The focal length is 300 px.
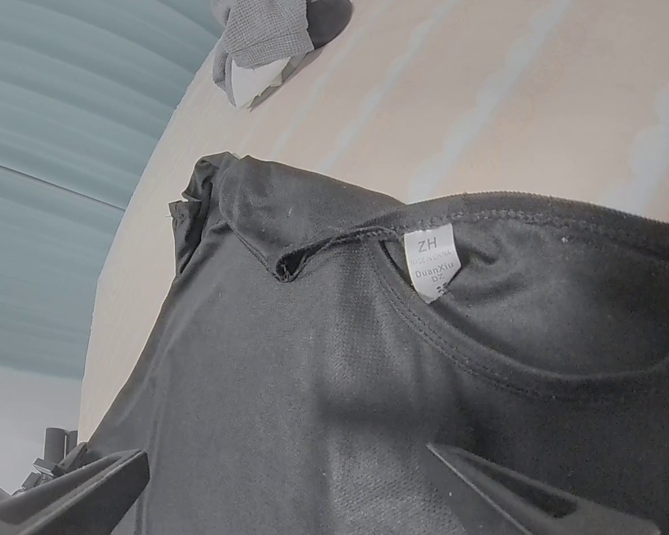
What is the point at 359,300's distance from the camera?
0.143 metres

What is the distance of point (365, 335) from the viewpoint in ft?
0.441

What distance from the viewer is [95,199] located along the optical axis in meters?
1.246

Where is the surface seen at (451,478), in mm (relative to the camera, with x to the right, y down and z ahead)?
(36, 59, 72)

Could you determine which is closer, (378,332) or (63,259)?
(378,332)

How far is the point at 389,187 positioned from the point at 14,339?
2.703 m

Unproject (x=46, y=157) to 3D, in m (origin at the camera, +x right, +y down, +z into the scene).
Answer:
(-1.365, -0.604, 0.996)

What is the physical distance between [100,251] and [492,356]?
1.934 meters

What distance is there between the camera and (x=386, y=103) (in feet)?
0.589

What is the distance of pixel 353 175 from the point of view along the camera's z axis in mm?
178

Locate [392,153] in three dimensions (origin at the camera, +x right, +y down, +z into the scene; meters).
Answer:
(0.033, -0.063, 0.163)

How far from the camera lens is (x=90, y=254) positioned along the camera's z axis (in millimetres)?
1384

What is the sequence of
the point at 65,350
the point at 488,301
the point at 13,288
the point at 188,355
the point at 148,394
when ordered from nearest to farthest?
the point at 488,301 → the point at 188,355 → the point at 148,394 → the point at 13,288 → the point at 65,350

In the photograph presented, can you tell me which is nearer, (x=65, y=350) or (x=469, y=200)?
(x=469, y=200)

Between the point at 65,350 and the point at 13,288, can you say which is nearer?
the point at 13,288

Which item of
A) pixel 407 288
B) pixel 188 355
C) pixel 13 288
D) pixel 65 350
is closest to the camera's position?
pixel 407 288

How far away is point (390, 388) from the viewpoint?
0.118 m

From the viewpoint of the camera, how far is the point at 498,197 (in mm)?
105

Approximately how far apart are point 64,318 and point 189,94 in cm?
180.1

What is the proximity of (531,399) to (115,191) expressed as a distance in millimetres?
1749

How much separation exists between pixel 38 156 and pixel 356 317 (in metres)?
1.755

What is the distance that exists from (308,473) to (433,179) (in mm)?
154

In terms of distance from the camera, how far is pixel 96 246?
54.36 inches
